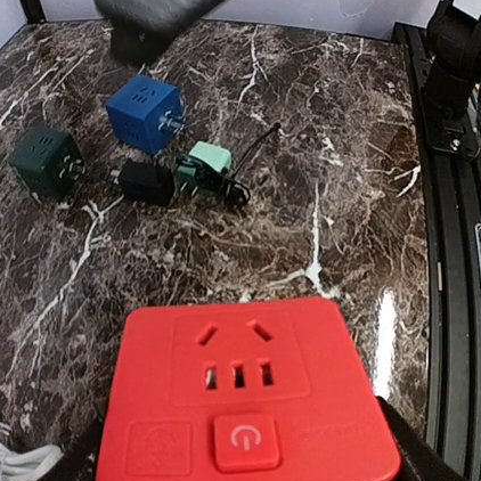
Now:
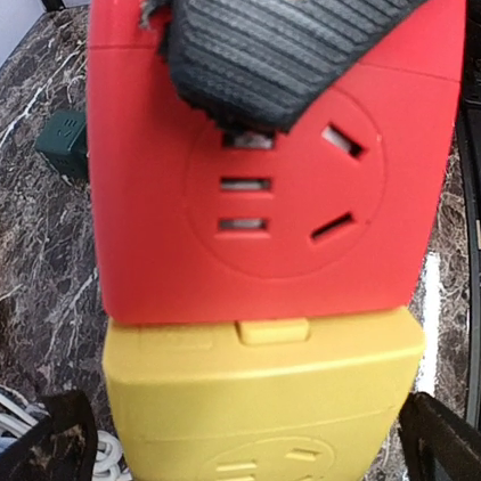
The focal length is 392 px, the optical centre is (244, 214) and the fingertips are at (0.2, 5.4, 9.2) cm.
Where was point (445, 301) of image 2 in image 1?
[405, 338]
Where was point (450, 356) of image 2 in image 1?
[409, 391]
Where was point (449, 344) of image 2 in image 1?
[408, 380]
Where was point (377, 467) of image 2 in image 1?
out of view
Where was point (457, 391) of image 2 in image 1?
[416, 424]
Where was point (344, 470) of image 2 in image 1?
out of view
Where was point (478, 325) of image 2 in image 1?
[436, 362]
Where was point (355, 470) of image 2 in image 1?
out of view
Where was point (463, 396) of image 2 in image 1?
[421, 429]
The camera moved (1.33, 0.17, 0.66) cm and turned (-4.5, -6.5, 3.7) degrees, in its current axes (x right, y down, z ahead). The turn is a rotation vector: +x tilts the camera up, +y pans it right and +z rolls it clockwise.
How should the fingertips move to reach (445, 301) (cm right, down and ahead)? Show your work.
In image 1: (405, 338)
Lens distortion: too large to triangulate
Estimated depth ≈ 29.1 cm
Right of the camera ≈ 16.7 cm
Down from the camera ≈ 7.2 cm
From the fingertips = (right, down, depth) - fingertips = (16.7, 7.2, 29.1) - (0.2, 5.4, 9.2) = (16.5, 1.8, 19.9) cm
Between the fingers? no
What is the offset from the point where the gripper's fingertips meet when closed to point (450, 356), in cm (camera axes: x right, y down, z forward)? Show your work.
In image 1: (409, 391)
Lens distortion: too large to triangulate
Estimated depth ≈ 26.9 cm
Right of the camera ≈ 16.5 cm
Down from the camera ≈ 11.3 cm
From the fingertips = (right, down, depth) - fingertips = (16.5, 11.3, 26.9) - (0.2, 5.4, 9.2) = (16.3, 5.9, 17.7) cm
Between the fingers? no
